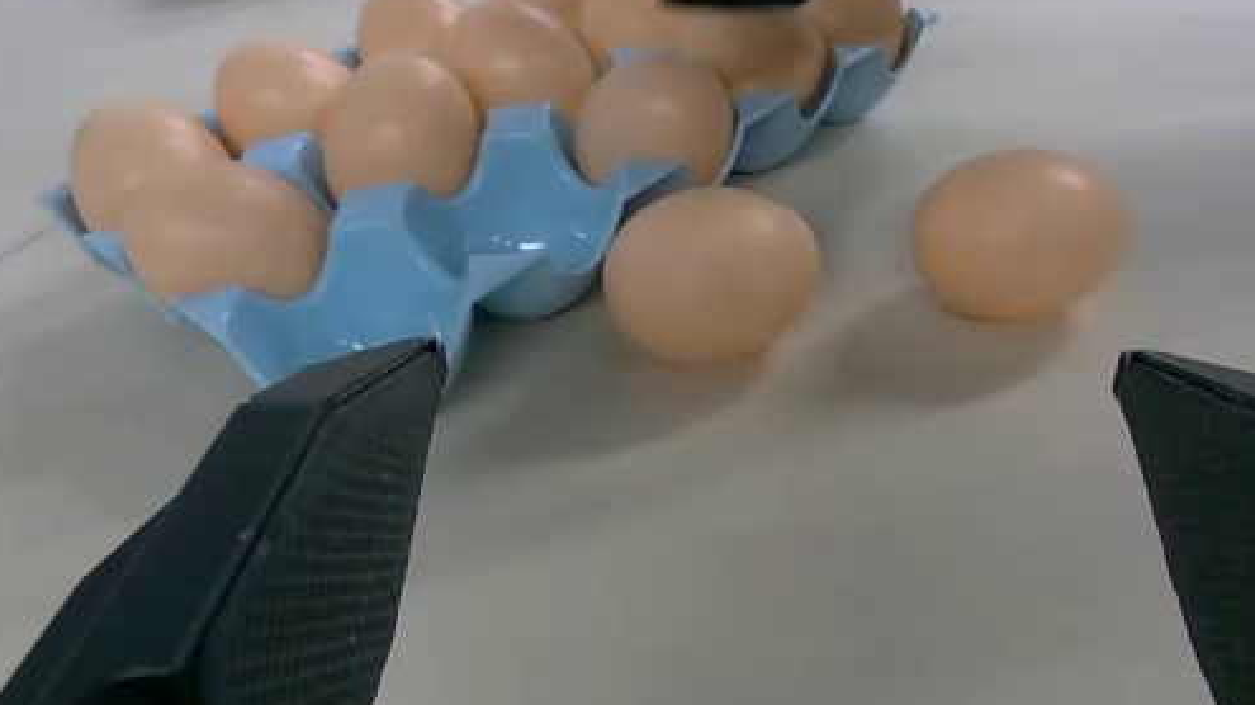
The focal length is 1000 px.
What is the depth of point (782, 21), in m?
0.273
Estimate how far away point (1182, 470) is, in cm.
8.9
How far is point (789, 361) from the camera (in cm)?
23.0
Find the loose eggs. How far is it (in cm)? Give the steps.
Location: (708, 275)
Opposite edges: (604, 276), (820, 276)
Size in the image = 820 − 604 = 216 px
Physical size ≈ 4.8 cm
Depth = focal length × physical size ÷ size in the image = 1000 × 4.8 ÷ 216 = 22.2 cm
